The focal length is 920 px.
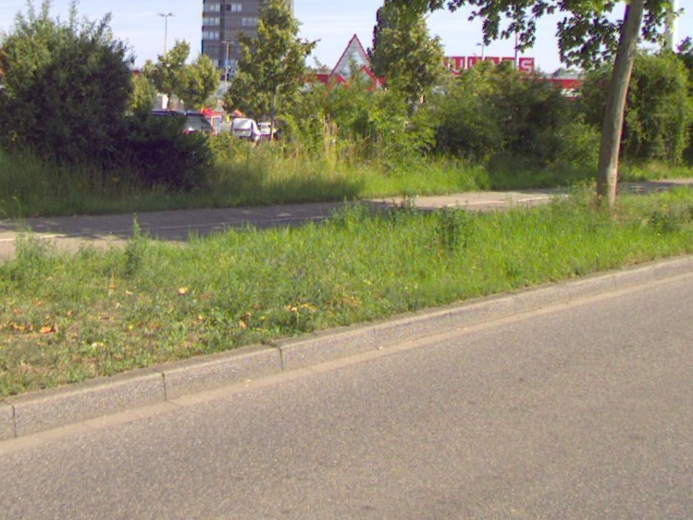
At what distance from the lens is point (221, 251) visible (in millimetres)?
9309

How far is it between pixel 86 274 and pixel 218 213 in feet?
22.6

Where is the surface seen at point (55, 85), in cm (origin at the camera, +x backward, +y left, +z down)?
(-1571, 516, -296)

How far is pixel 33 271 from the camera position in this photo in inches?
308

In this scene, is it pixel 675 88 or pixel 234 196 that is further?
pixel 675 88

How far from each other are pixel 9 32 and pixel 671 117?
77.1ft

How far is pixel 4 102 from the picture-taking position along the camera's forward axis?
51.9ft

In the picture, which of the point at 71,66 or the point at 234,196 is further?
the point at 234,196

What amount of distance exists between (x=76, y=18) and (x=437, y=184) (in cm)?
954

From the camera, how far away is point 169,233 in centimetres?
1215

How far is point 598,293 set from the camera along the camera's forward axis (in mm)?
9510

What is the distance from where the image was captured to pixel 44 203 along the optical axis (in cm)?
1385

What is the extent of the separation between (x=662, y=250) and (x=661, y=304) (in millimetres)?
2314

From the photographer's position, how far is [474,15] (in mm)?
15723

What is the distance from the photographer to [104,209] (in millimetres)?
14498

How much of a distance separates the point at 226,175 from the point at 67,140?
3720mm

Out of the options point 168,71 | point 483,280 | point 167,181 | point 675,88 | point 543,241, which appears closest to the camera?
point 483,280

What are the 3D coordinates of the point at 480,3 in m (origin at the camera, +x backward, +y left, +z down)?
(-15.77, -2.20, -4.13)

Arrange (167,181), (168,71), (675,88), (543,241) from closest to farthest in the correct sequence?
(543,241) < (167,181) < (675,88) < (168,71)

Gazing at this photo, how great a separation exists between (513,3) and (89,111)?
8208 mm

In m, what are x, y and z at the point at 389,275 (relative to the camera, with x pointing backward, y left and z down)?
(-8.43, -0.34, 0.12)

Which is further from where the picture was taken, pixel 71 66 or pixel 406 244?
pixel 71 66

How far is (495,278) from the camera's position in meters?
8.60
